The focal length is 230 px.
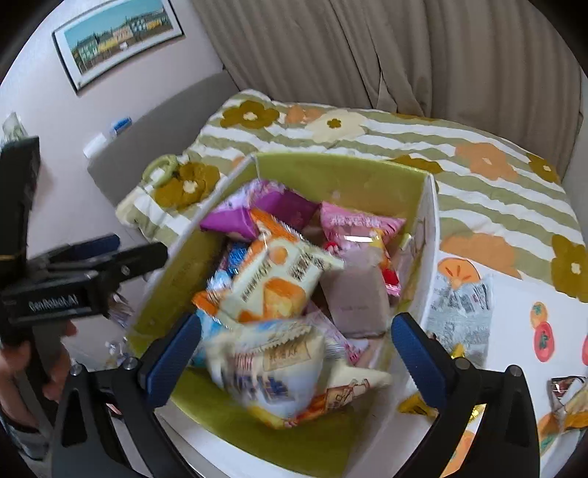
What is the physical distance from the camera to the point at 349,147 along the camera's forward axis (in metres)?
0.870

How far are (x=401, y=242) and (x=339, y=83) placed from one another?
51.43 inches

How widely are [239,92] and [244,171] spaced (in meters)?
1.450

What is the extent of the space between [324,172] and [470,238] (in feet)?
1.633

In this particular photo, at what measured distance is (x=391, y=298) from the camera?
0.801 feet

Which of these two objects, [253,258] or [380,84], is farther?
[380,84]

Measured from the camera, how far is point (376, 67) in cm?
86.8

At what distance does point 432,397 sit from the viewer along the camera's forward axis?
2.44 inches

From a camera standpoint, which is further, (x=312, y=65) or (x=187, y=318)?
(x=312, y=65)

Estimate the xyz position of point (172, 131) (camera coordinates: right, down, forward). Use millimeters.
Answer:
(-700, -687, 1033)

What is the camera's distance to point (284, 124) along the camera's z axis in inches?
42.73

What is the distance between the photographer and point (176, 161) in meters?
0.865

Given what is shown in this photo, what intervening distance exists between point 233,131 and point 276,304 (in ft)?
3.611

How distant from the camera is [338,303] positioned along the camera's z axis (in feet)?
0.807

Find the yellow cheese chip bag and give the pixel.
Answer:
[271, 371]

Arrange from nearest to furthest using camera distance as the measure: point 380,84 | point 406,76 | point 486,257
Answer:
point 486,257 → point 406,76 → point 380,84

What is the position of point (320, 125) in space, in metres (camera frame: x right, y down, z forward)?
(0.129, -0.616, 0.987)

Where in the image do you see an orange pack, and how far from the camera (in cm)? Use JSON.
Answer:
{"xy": [271, 283], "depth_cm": 19.6}

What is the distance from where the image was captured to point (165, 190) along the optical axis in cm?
84.2
